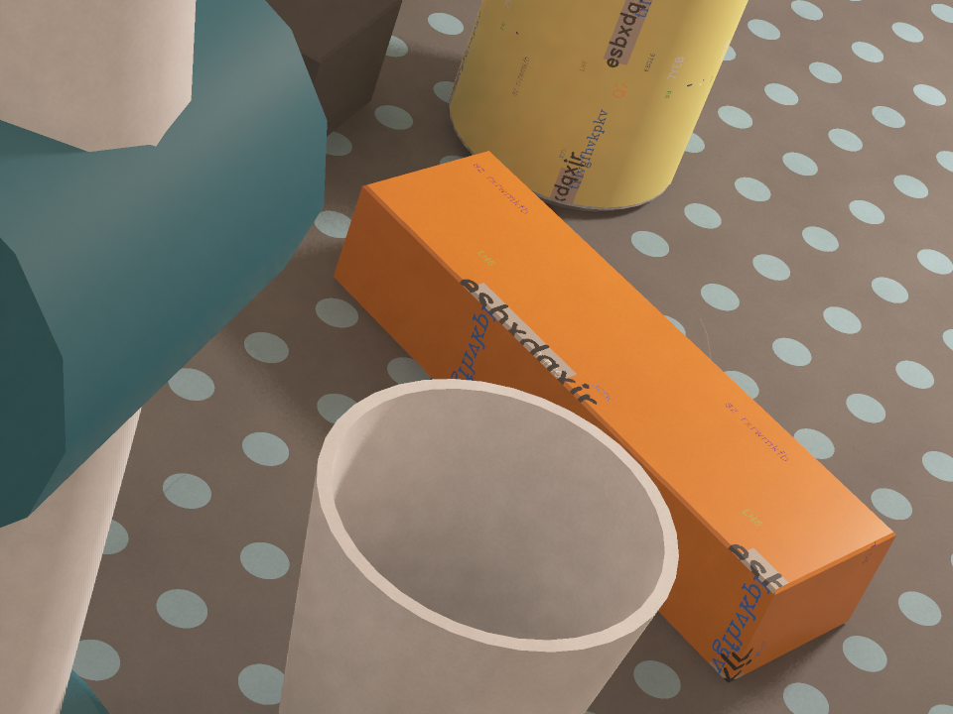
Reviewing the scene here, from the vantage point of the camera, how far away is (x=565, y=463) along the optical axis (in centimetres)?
51.7

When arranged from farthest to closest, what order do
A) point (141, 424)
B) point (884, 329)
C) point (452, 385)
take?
point (884, 329), point (141, 424), point (452, 385)

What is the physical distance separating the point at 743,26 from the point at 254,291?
1.554 ft

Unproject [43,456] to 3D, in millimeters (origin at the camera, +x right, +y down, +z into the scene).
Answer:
(-62, 14, 345)

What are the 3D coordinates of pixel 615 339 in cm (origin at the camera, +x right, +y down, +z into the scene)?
(3.6, -0.5, 63.2)

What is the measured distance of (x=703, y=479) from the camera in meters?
0.599

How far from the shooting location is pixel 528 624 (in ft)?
1.753

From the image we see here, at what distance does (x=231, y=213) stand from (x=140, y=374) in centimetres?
3.0

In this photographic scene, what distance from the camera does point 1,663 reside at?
0.412 m

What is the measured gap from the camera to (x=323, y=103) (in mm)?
702

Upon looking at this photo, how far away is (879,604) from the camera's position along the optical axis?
635mm

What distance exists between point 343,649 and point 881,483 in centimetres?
24.2

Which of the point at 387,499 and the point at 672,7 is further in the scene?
the point at 672,7

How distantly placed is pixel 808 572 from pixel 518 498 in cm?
9.5

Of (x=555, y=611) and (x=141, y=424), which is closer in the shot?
(x=555, y=611)

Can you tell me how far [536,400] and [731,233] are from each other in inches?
9.63

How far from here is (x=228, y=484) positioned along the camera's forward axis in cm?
60.0

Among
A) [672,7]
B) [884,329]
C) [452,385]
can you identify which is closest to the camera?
[452,385]

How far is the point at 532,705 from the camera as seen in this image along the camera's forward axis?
474 mm

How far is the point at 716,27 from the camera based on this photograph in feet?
2.280

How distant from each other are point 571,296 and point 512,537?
125mm

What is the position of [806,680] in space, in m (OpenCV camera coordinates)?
(0.083, 0.081, 0.606)

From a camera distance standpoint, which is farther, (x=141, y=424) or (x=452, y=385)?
(x=141, y=424)
